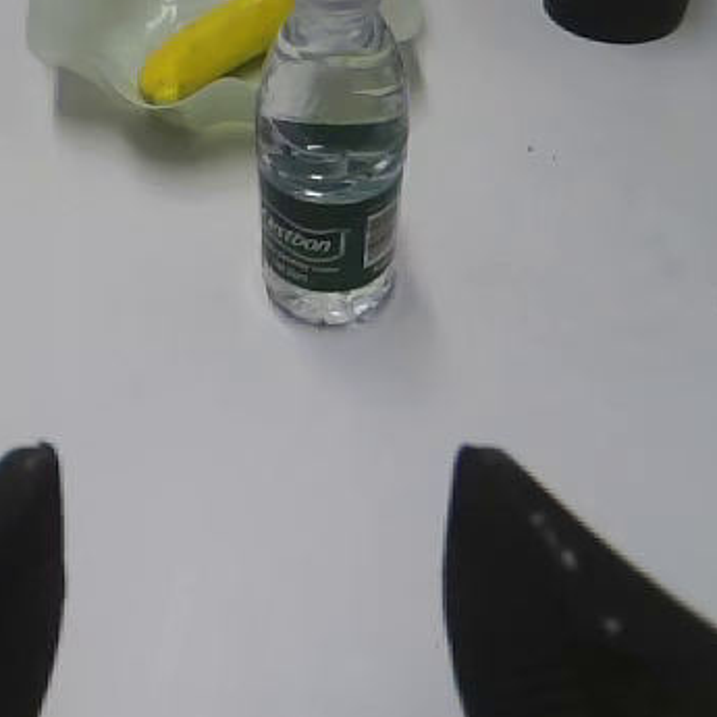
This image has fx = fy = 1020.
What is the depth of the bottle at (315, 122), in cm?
37.4
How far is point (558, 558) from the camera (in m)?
0.09
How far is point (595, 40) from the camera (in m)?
0.57
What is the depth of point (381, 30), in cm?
35.7
